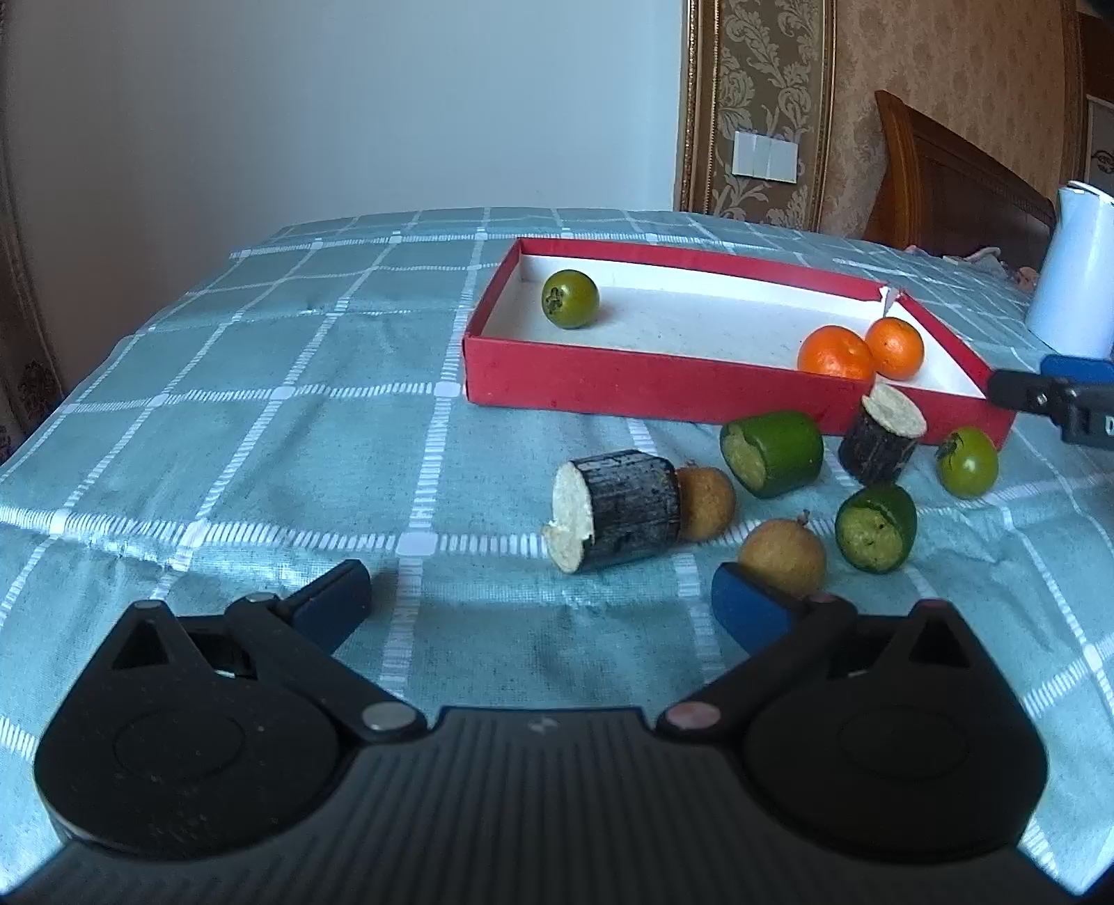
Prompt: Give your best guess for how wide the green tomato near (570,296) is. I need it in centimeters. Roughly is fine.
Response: 3

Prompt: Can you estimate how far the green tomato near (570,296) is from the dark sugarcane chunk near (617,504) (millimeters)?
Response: 174

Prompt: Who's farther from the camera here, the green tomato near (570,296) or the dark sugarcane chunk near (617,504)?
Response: green tomato

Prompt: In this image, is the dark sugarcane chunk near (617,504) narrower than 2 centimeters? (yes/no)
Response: No.

